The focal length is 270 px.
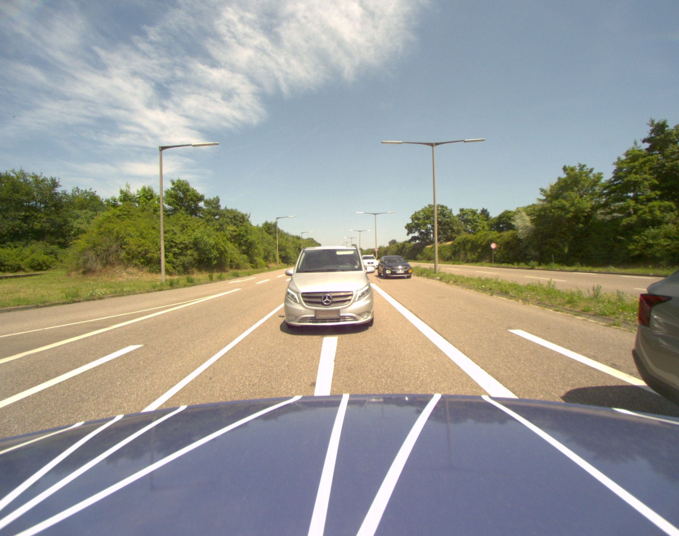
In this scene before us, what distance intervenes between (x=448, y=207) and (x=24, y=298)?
66683 mm

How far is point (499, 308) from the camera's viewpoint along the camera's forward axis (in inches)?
314

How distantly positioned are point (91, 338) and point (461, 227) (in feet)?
251

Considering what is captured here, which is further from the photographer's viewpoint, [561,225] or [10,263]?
[10,263]

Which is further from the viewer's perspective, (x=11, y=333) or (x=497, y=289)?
(x=497, y=289)

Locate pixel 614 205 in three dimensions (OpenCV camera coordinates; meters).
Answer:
(23.24, -5.30, 22.05)

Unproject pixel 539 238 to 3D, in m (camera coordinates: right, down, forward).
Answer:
(19.60, -2.93, 25.89)

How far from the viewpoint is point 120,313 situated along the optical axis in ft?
31.6

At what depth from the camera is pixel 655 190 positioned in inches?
733

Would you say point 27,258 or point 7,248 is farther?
point 7,248

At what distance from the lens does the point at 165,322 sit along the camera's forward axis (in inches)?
305

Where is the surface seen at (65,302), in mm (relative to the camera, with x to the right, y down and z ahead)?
(-11323, 1403, 11586)

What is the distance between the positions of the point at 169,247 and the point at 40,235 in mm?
30628

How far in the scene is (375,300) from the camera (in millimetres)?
10130

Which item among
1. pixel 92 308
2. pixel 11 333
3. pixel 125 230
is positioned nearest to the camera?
pixel 11 333

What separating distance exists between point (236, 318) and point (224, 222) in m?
25.9

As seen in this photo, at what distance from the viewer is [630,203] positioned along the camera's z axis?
18.3 meters

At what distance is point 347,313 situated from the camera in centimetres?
521

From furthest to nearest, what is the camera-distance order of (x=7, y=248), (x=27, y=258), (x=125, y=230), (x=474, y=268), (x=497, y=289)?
(x=7, y=248)
(x=27, y=258)
(x=474, y=268)
(x=125, y=230)
(x=497, y=289)

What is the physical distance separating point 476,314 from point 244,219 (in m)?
38.6

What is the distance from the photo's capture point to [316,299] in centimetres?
522

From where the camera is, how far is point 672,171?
1789 centimetres

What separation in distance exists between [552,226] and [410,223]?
37876mm
